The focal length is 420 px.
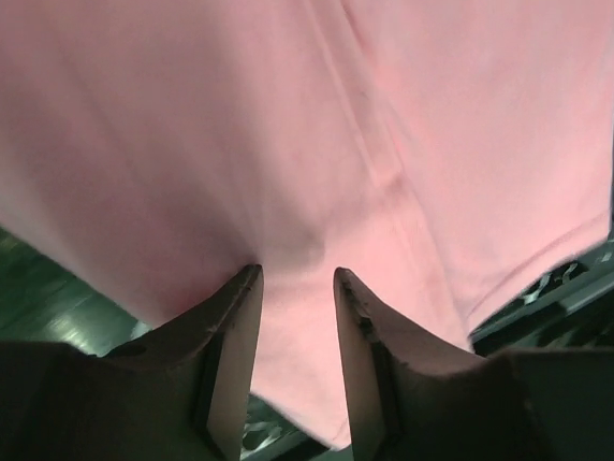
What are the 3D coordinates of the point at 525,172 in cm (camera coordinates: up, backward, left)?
(2.7, -19.6, -10.2)

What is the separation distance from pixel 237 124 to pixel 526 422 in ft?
0.354

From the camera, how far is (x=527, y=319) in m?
0.326

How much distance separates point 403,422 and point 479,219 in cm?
15.9

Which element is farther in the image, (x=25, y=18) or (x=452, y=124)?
(x=452, y=124)

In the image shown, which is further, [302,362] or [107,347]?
[302,362]

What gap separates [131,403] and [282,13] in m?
0.105

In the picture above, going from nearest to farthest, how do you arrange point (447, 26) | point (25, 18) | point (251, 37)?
point (25, 18) < point (251, 37) < point (447, 26)

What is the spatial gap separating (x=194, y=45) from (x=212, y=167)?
3.4 cm

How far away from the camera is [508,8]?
5.72 inches

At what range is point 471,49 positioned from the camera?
148 mm

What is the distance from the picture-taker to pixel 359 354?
0.098 metres

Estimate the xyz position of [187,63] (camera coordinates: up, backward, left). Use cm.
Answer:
(4.4, -10.9, 3.2)

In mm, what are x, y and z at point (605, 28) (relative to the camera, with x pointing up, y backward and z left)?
(85, -175, -126)

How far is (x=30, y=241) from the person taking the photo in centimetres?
11.2

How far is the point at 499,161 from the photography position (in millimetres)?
185

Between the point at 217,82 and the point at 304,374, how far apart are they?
0.428ft

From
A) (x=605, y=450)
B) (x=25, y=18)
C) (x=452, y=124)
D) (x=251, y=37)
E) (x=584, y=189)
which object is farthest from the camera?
(x=584, y=189)

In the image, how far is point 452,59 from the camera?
147 mm

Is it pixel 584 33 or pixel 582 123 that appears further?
pixel 582 123

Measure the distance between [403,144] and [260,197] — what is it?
0.189 ft

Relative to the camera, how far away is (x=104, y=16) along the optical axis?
9.6 cm

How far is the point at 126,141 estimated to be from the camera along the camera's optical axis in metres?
0.110
